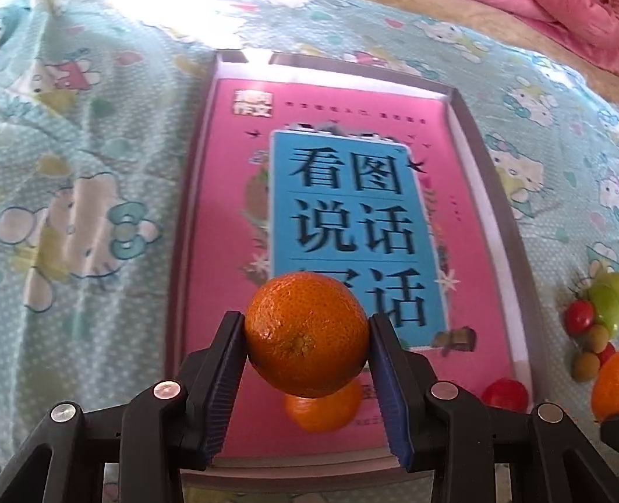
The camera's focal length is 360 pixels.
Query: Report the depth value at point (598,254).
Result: 295 mm
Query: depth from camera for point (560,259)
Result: 276 mm
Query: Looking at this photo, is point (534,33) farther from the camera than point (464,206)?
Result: yes
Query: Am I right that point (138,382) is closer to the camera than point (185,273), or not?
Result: yes
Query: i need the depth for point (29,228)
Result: 185 mm
